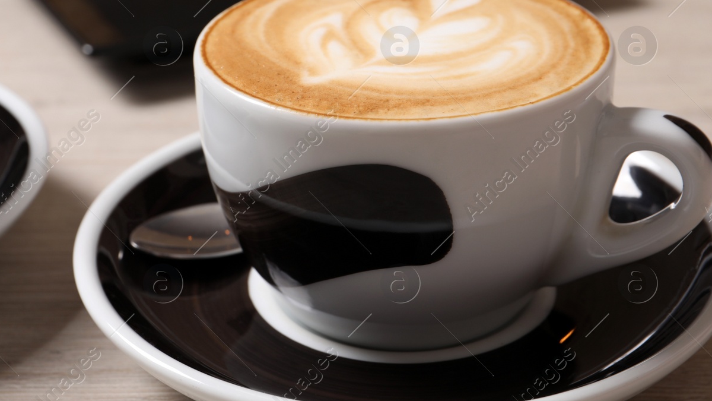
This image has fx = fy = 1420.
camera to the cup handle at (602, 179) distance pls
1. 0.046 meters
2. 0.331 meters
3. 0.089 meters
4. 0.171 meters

2. 0.331 meters

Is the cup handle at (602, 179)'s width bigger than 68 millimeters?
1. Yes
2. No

2. No

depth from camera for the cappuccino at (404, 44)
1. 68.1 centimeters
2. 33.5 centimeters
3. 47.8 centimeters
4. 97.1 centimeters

2. 33.5 centimeters

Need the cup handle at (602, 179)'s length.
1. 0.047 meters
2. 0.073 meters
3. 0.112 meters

1. 0.047 meters

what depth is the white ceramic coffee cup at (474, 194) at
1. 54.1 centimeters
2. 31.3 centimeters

2. 31.3 centimeters

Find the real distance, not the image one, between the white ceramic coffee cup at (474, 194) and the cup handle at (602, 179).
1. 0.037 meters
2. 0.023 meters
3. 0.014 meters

1. 0.037 meters

